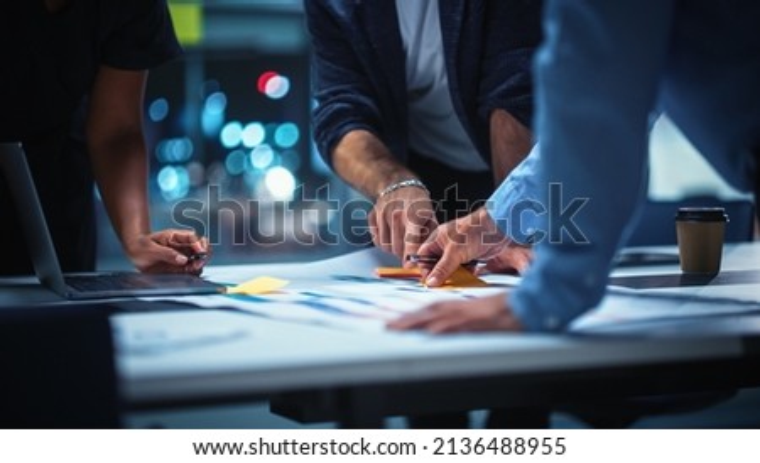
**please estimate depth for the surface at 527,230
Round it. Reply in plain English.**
Its depth is about 2.6 metres.

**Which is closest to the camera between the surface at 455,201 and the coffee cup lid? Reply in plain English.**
The coffee cup lid is nearer.

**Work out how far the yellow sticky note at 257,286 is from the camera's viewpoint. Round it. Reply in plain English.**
The depth is 2.6 metres.

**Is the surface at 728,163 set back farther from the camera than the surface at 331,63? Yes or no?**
No

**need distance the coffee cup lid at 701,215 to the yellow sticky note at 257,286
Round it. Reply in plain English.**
approx 0.8 metres

